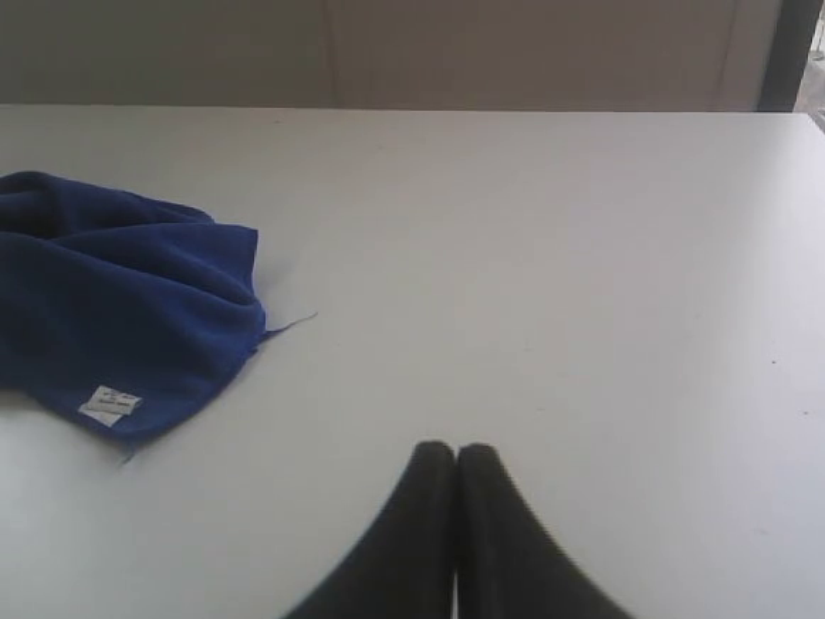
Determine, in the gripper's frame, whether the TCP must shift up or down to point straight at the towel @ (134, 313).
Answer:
It's down.
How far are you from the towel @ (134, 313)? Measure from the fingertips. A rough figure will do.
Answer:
The towel sits 0.31 metres from the gripper's fingertips.
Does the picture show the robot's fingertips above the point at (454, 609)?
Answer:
Yes.
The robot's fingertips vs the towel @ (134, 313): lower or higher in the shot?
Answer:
In the shot, the robot's fingertips appear lower than the towel @ (134, 313).
